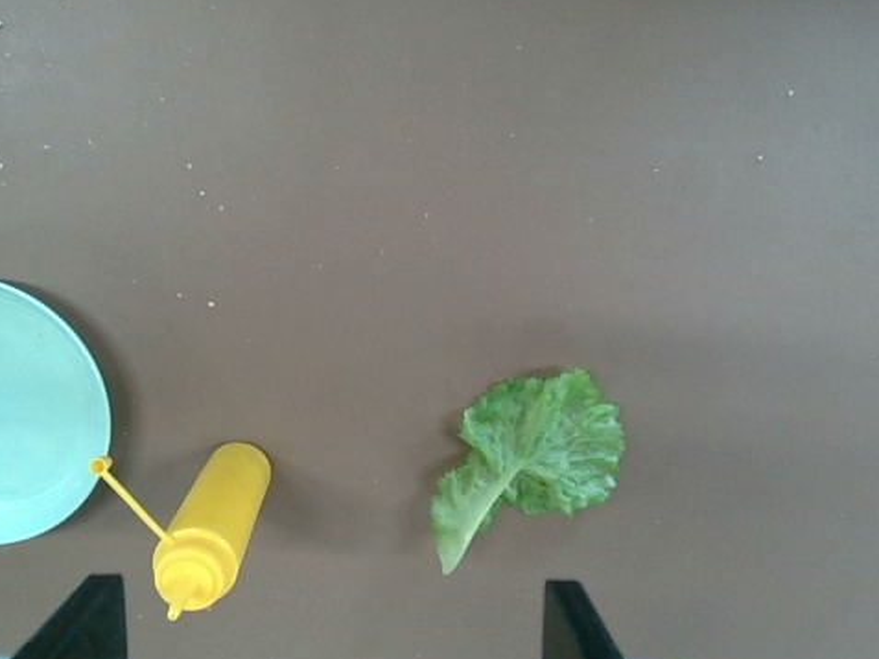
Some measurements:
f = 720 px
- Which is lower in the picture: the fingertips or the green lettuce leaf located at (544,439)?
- the fingertips
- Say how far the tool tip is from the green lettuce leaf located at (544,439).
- 14.5 inches
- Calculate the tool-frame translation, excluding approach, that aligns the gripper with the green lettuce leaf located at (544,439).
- 5.0 inches to the right; 2.1 inches down
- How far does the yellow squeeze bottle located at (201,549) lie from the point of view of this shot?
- 15.1 inches
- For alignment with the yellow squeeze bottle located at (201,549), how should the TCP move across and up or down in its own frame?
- 3.4 inches to the left; 3.2 inches down
